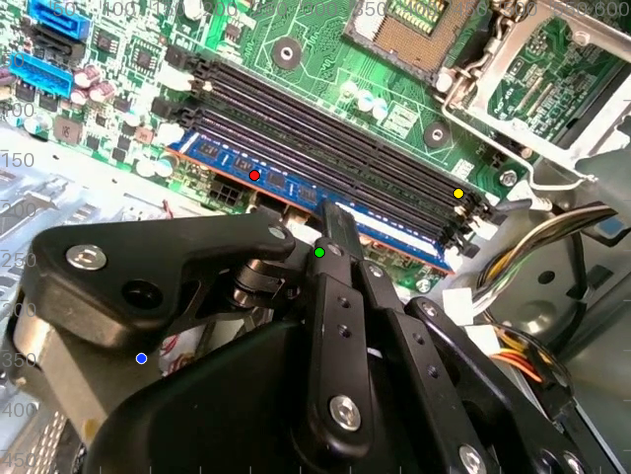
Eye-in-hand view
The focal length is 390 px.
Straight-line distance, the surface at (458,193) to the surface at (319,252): 0.10 m.
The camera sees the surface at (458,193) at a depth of 0.19 m.
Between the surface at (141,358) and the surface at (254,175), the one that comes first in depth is the surface at (141,358).
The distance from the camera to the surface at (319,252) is 0.12 m.
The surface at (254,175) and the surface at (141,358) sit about 0.11 m from each other.
